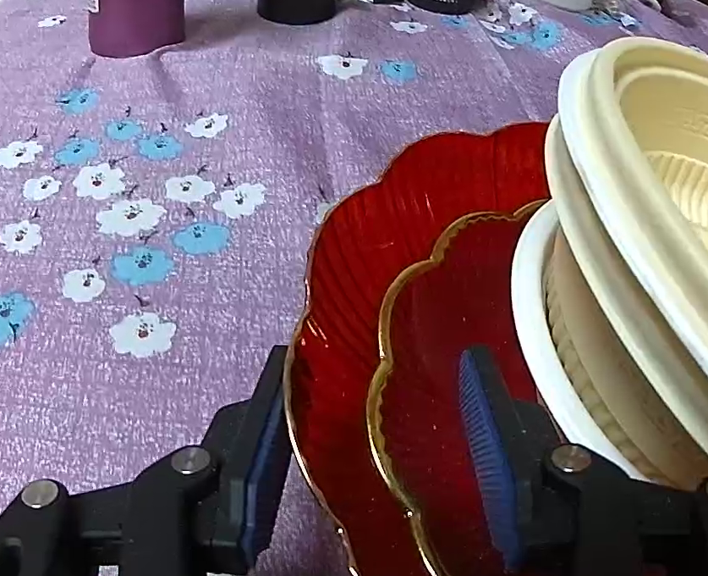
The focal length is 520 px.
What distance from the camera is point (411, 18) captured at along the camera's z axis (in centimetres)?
35.0

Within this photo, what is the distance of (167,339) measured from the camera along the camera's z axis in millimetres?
163

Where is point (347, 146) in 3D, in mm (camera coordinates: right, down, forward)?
(-3, -65, 236)

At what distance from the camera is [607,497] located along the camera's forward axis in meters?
0.067

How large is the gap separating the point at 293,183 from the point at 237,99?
70mm

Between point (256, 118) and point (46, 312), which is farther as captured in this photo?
point (256, 118)

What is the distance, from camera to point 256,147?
22.6 cm

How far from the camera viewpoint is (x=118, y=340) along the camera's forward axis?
16.0 cm

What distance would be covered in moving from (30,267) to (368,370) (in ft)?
0.448

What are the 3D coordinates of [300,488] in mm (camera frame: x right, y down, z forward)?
(-15, 57, 139)

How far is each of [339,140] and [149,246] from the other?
0.104 metres

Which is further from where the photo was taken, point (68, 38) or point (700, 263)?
point (68, 38)

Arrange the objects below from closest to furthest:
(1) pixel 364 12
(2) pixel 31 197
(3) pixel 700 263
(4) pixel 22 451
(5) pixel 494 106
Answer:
(3) pixel 700 263 → (4) pixel 22 451 → (2) pixel 31 197 → (5) pixel 494 106 → (1) pixel 364 12

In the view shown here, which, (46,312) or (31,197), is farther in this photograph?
(31,197)

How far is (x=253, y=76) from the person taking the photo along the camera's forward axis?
26.1cm

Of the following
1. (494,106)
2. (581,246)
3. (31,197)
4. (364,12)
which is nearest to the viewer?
(581,246)

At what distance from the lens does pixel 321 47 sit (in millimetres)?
296

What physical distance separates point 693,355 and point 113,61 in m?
0.308

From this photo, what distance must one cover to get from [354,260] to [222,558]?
0.090 metres

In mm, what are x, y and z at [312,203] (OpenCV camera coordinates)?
(-17, -34, 208)

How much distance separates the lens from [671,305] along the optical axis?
7.1 cm

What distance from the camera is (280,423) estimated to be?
0.308ft

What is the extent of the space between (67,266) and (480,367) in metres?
0.153
